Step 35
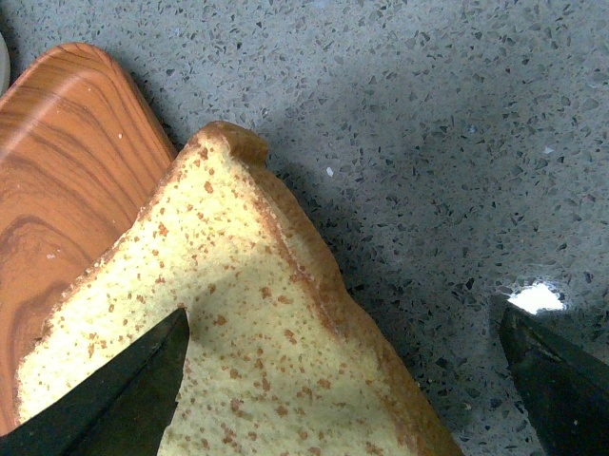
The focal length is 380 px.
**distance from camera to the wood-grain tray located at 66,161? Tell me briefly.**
I'd say 160 mm.

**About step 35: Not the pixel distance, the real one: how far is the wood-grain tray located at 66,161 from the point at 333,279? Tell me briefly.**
Looks like 135 mm.

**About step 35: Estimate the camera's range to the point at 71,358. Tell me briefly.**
Depth: 125 mm.

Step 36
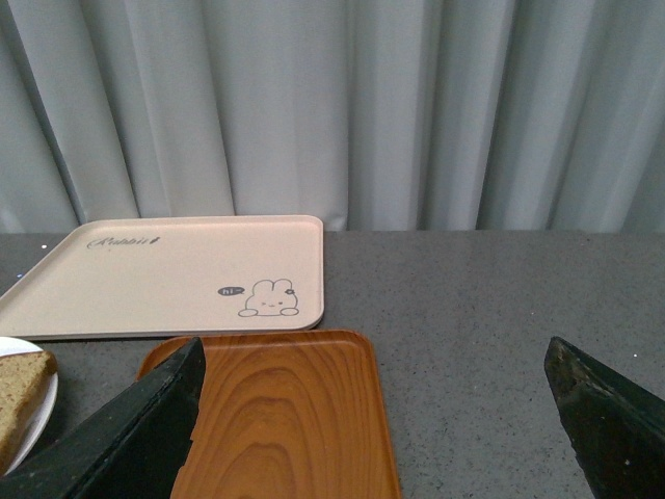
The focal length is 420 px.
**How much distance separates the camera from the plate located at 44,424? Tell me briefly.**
The plate located at 44,424 sits about 324 mm away.

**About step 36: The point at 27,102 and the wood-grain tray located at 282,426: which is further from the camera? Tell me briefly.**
It would be the point at 27,102.

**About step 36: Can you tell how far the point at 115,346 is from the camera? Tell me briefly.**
I'd estimate 436 mm.

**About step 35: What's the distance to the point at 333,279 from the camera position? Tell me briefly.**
Its depth is about 92 mm.

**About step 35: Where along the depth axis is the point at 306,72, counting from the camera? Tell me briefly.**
Looks like 128 mm.

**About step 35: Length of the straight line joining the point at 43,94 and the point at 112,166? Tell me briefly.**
roughly 47 mm

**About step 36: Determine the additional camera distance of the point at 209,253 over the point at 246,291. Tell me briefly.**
Roughly 78 mm farther from the camera.

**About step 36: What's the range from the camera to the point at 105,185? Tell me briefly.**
I'd estimate 613 mm.

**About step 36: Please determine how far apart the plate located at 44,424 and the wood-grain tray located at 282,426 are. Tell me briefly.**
About 187 mm.

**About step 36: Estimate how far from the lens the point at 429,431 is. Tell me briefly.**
Somewhere near 343 mm.

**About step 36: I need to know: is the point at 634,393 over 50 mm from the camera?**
Yes.

